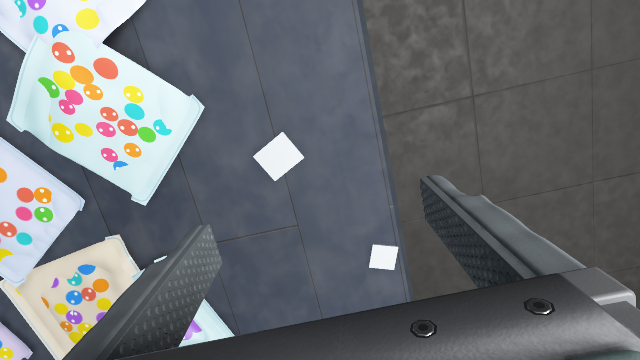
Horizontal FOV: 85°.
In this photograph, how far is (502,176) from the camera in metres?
1.274

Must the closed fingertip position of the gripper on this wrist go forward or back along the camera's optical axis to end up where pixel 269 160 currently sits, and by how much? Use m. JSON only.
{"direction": "forward", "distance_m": 0.244}

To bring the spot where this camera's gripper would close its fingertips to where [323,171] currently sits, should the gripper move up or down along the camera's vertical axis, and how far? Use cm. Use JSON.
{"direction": "up", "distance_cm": 3.3}

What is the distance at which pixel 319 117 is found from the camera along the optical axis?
0.418 metres

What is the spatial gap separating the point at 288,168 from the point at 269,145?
36 mm

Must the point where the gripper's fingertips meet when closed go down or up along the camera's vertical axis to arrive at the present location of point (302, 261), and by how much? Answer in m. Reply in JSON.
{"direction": "down", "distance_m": 0.087}

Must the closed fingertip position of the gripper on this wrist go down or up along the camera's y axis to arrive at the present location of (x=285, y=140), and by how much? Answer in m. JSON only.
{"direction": "up", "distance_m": 0.069}

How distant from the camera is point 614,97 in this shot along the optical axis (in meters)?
1.201

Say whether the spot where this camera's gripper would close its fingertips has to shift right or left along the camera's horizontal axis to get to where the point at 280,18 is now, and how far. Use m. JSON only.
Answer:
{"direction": "left", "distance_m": 0.042}

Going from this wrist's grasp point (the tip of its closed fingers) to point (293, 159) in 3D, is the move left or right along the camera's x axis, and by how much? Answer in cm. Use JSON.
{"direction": "left", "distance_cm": 3.1}

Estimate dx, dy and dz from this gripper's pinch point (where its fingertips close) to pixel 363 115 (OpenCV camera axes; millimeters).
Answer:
(53, -99, 233)

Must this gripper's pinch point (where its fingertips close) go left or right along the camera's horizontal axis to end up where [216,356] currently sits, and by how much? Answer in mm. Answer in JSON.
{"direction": "left", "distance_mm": 19}

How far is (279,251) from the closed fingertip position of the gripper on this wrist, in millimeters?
295

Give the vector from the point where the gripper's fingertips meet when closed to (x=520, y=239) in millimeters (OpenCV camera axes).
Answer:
(60, -5, -81)

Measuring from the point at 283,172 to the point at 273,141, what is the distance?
40 mm

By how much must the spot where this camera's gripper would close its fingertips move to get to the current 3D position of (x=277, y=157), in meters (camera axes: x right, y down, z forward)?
(-0.051, -0.049, 0.243)

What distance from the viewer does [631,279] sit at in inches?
54.98

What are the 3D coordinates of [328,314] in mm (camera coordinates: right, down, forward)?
(12, 189, 493)

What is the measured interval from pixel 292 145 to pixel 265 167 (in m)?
0.043

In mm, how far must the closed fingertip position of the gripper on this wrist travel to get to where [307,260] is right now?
298
